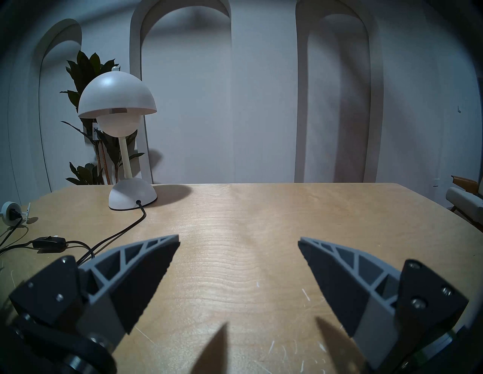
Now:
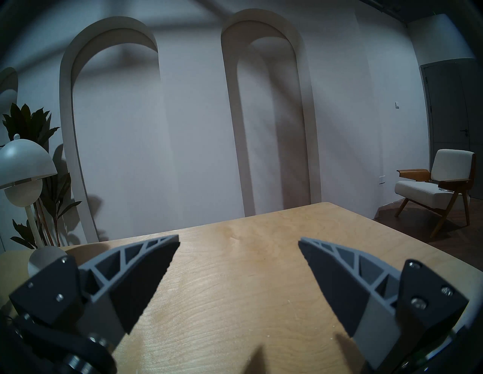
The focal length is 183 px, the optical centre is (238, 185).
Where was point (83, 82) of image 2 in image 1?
[152, 39]
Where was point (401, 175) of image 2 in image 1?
[454, 181]
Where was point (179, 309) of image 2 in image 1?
[280, 235]
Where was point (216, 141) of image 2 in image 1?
[278, 111]
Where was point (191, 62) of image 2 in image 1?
[263, 29]
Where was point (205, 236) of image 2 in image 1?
[282, 190]
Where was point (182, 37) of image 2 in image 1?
[257, 4]
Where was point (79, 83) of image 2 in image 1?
[149, 40]
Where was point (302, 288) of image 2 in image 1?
[387, 236]
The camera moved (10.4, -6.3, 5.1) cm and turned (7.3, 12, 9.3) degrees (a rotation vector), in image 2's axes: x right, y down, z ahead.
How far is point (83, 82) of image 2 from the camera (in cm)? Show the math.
Same point in image 1: (152, 39)
Lens distortion: too large to triangulate
Depth: about 128.1 cm
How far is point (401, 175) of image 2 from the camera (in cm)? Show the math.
Same point in image 1: (454, 181)
Lens distortion: too large to triangulate
Depth: about 180.0 cm
